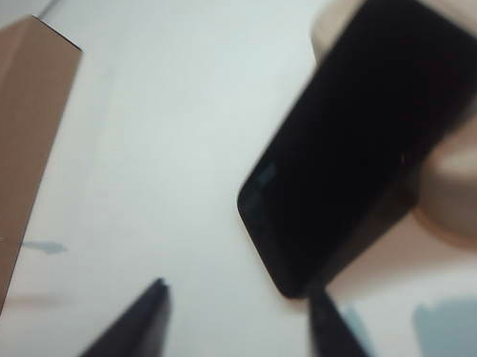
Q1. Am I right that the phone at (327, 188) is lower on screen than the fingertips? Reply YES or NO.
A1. NO

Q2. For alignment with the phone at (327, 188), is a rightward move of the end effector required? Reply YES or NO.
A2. YES

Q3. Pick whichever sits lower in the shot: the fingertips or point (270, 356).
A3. point (270, 356)

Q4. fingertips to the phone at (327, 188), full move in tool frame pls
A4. 1.2 inches to the right / 2.4 inches down / 4.4 inches forward

